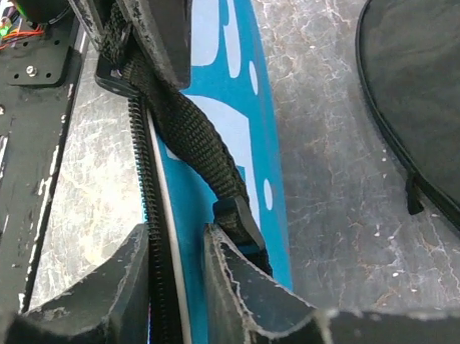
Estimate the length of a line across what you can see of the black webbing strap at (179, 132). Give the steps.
True size ≈ 8.2 cm
Opposite edges: (103, 39), (259, 230)
Size in the image = √((259 - 103)² + (230 - 39)²) = 247 px
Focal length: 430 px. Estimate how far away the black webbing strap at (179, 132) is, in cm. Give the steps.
Depth = focal length × true size / size in the image = 430 × 8.2 / 247 = 14.3 cm
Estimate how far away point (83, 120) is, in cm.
43.1
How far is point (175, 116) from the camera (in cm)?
14.1
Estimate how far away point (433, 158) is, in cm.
31.3
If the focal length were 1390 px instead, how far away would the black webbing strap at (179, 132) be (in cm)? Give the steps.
Depth = focal length × true size / size in the image = 1390 × 8.2 / 247 = 46.1 cm
